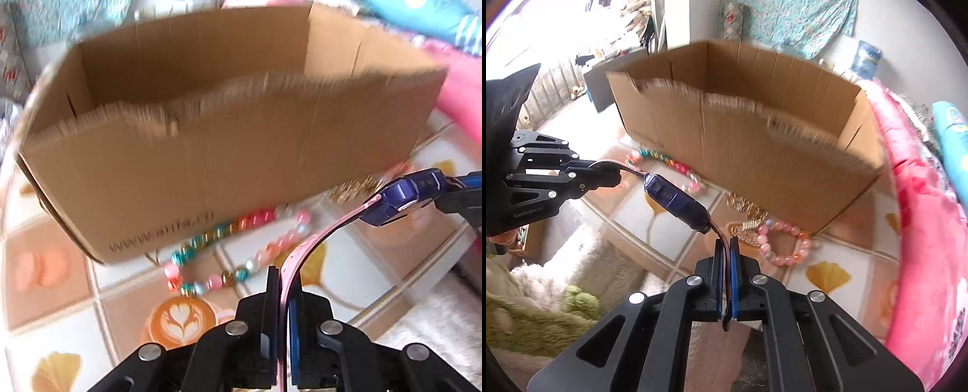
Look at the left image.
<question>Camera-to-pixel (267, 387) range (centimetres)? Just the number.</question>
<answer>6.6</answer>
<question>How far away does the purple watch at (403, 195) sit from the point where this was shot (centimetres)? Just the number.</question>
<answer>12.1</answer>
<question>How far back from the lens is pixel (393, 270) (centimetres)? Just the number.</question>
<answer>18.1</answer>
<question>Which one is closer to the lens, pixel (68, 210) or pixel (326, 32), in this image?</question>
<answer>pixel (68, 210)</answer>
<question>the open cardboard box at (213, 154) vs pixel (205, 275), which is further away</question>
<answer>pixel (205, 275)</answer>
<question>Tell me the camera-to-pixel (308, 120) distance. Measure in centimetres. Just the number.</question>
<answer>16.1</answer>
